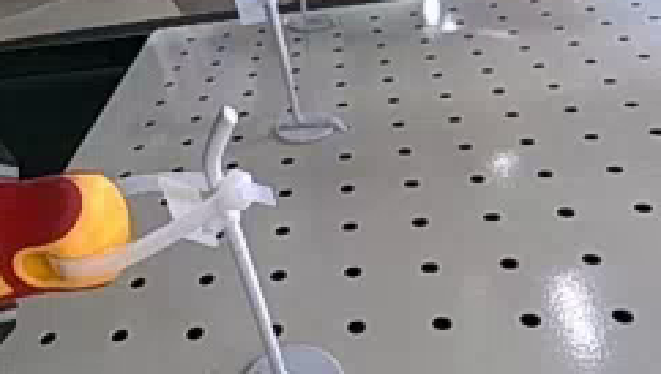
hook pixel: 249,290
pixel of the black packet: can't see any black packet
